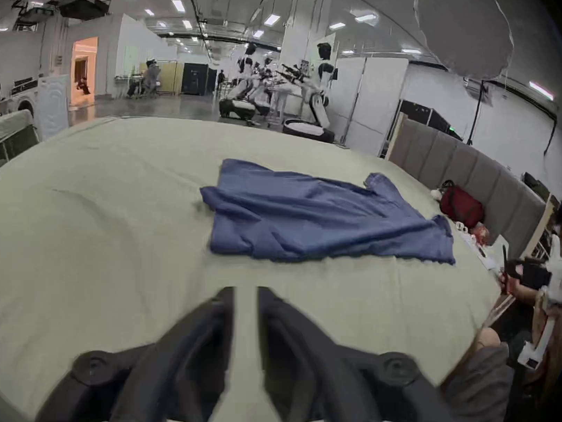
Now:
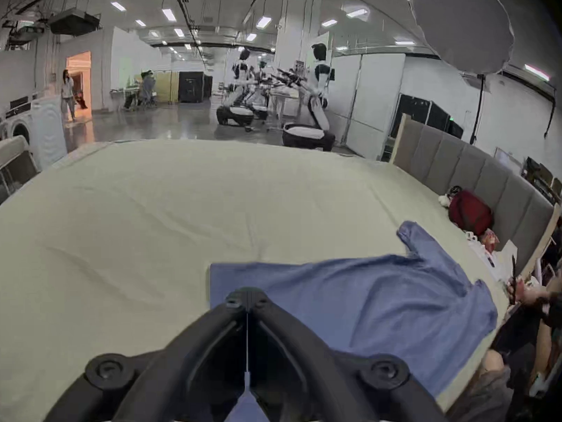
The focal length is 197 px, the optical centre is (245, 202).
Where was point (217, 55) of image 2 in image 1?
[223, 50]
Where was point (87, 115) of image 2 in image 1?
[89, 100]
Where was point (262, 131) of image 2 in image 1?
[263, 126]
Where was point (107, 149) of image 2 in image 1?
[112, 122]
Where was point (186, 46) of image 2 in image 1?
[193, 38]
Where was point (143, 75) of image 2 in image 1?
[148, 63]
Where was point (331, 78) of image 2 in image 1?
[334, 77]
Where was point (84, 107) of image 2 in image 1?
[87, 93]
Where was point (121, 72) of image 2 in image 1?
[127, 59]
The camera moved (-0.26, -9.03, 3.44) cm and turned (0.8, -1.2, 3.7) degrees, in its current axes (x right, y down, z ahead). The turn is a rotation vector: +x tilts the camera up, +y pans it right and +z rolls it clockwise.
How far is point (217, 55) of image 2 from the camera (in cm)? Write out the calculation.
In image 1: (223, 50)
Lens distortion: too large to triangulate
Depth by eye ≈ 604.5 cm
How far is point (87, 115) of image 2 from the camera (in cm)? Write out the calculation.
In image 1: (89, 100)
Lens distortion: too large to triangulate
Depth by eye ≈ 483.0 cm
